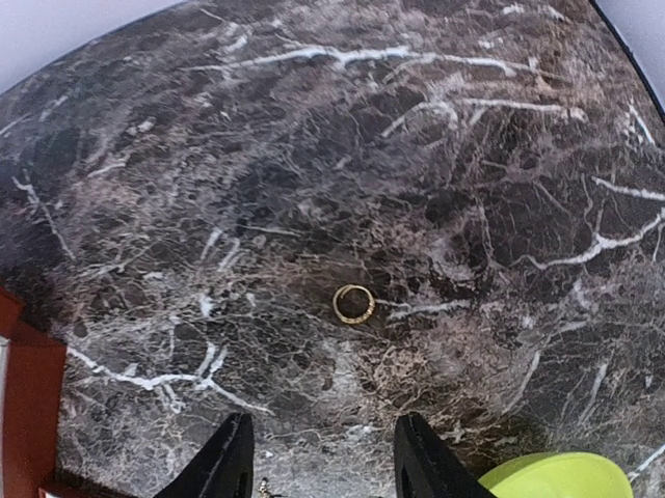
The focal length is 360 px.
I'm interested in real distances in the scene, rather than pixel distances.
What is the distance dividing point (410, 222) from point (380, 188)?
0.095 feet

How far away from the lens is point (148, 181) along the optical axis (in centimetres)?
24.6

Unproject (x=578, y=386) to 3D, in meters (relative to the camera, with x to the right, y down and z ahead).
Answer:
(0.157, 0.084, 0.169)

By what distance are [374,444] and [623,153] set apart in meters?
0.274

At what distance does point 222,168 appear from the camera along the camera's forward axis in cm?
23.8

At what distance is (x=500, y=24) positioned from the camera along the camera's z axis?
0.241 meters

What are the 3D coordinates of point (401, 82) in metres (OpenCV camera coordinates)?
(0.057, -0.122, 0.236)

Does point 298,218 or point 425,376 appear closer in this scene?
point 425,376

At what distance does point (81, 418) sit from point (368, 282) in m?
0.236

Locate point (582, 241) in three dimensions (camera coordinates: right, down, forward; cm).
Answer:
(16.9, -0.5, 19.0)

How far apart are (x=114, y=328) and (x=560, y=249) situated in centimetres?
30.5

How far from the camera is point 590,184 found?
19.8 centimetres

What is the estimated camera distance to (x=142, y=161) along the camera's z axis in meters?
0.252

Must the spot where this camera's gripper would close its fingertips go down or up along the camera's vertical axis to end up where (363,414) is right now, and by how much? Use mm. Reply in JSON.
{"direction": "down", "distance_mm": 41}

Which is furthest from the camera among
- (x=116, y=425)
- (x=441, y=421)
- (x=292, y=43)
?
(x=292, y=43)

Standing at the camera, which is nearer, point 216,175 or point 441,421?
point 441,421

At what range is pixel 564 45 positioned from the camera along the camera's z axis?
0.751 ft

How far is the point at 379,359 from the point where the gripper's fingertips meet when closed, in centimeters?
10.5

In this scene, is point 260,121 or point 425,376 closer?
point 425,376

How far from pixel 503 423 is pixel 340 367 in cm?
10.3

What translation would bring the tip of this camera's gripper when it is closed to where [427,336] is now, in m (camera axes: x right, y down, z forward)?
(0.059, -0.003, 0.098)

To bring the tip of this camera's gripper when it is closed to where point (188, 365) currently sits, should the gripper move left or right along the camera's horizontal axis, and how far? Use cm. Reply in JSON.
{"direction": "left", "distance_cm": 8.5}

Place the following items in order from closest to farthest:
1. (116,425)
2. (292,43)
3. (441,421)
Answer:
(441,421)
(116,425)
(292,43)

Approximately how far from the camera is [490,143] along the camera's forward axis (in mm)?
215

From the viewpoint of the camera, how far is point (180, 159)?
0.246 metres

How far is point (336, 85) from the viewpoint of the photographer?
243 mm

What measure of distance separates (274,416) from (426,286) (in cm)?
11.7
